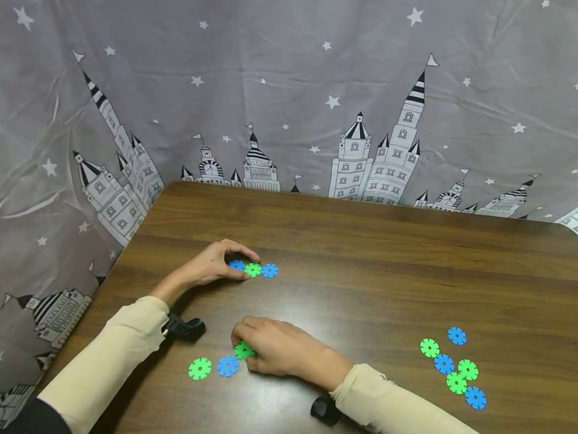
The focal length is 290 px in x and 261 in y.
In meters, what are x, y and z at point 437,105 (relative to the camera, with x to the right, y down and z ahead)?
(0.268, -0.224, 0.497)

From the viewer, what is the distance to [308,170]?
2.121 feet

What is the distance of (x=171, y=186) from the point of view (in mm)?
718

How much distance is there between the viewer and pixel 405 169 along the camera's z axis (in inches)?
24.78

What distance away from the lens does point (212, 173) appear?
716mm

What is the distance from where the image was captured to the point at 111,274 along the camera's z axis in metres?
0.563

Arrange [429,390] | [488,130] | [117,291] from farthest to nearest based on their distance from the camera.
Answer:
[117,291]
[488,130]
[429,390]

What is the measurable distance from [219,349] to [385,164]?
1.694 feet

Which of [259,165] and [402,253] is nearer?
[402,253]

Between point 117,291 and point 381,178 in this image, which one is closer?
point 117,291

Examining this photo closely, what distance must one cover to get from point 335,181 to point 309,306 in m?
0.310

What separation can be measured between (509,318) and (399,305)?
213 mm

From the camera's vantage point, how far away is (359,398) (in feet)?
1.091

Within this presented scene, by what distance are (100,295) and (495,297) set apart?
0.722m

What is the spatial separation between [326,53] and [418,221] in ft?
1.451

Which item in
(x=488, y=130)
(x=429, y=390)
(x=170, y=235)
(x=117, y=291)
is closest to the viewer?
(x=429, y=390)

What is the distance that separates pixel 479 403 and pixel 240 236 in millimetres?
525

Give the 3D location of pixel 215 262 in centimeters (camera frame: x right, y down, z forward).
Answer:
(-12.1, 8.6, 50.7)

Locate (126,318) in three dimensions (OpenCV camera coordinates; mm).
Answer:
(-209, 148, 408)

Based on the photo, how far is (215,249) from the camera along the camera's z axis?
52.1cm

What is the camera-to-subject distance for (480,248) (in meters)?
0.609

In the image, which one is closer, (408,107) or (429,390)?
(429,390)

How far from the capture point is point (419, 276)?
560 mm
